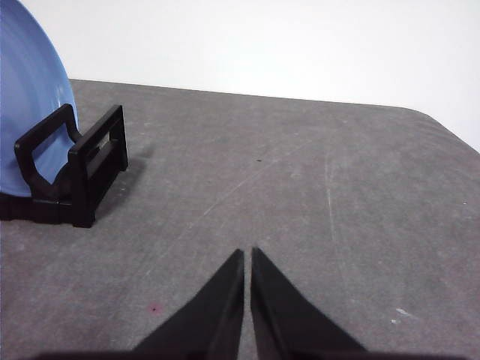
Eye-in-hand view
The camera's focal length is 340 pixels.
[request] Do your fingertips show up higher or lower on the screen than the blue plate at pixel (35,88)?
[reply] lower
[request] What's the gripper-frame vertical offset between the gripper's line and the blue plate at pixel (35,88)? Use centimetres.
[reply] up: 3.1 cm
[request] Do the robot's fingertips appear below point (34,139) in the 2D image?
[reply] yes
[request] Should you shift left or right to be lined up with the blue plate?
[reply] left
